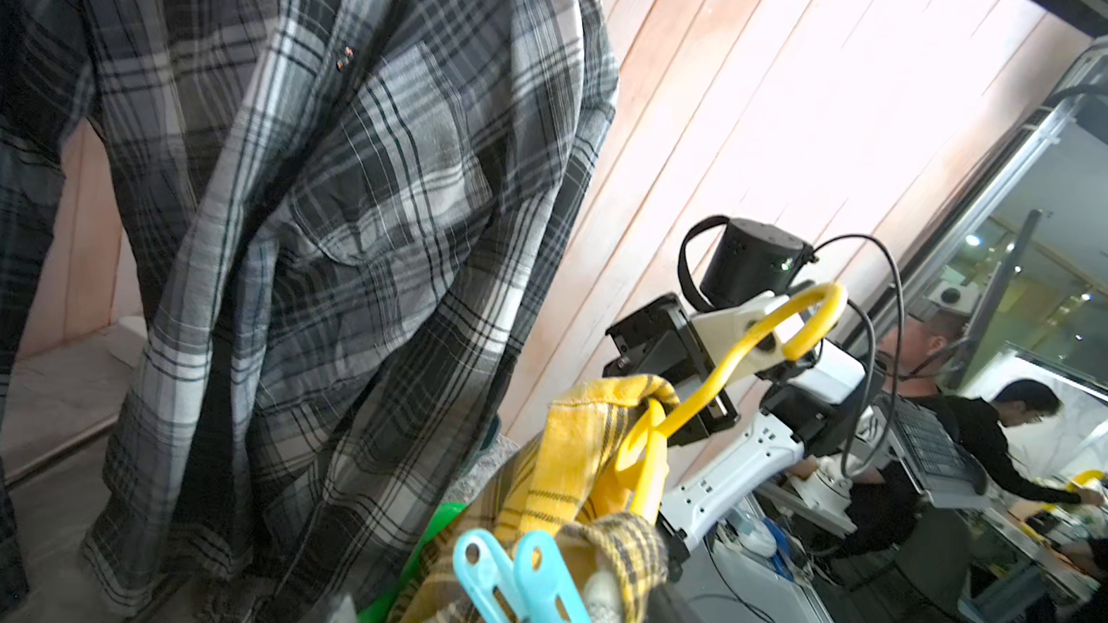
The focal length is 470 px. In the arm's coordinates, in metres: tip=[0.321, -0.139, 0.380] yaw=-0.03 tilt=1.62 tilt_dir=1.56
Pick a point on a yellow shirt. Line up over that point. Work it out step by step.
Yellow shirt: pixel (577, 439)
Going straight down, the gripper lands: below the picture
Error right in the picture ≈ 0.064 m
Error up in the picture ≈ 0.143 m
Picture right, in the arm's axes = (cos(yaw), sin(yaw)) = (cos(-0.03), sin(-0.03)) = (1.000, -0.030)
Picture up, in the arm's axes = (-sin(yaw), cos(yaw)) = (0.030, 1.000)
Move = error right * picture right + error up * picture up = 0.064 * (1.000, -0.030) + 0.143 * (0.030, 1.000) = (0.068, 0.141) m
Target = tip + move = (0.321, -0.139) + (0.068, 0.141) = (0.389, 0.002) m
Distance to move = sqrt(0.068^2 + 0.141^2) = 0.157 m
Lined up before moving (within 0.02 m)? 0.157 >= 0.02, so no
